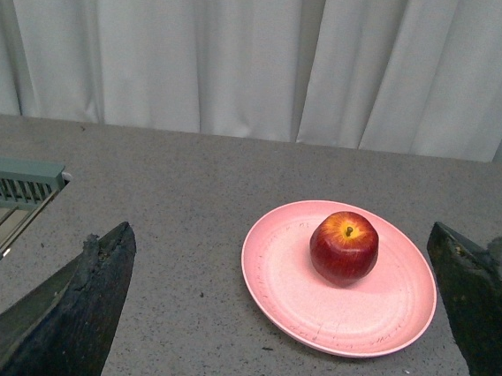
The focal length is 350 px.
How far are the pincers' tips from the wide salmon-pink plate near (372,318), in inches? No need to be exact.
14 inches
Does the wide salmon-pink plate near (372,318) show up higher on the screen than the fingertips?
no
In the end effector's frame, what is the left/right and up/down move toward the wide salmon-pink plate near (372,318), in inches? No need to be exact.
right 5 inches and down 11 inches
